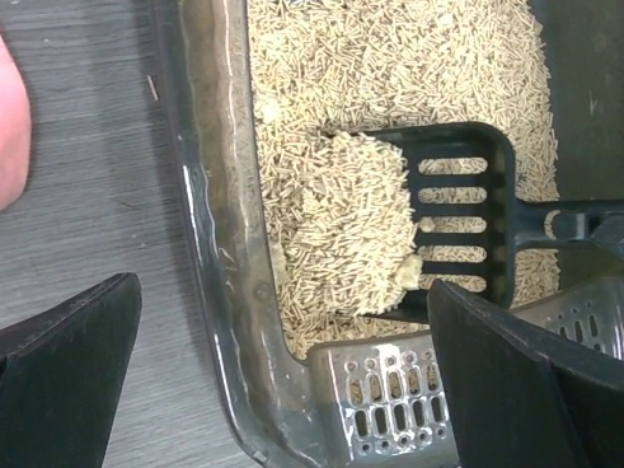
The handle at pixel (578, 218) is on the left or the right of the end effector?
I'd say right.
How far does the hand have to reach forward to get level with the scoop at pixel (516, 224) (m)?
0.070 m or so.
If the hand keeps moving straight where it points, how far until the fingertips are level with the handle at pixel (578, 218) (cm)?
About 6.2 cm along the axis.
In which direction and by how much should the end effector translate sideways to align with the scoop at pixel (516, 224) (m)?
Close to 0.109 m to the right.
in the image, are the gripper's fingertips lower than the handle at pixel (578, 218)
Yes.
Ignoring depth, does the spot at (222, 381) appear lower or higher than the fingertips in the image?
The spot at (222, 381) is lower in the image.
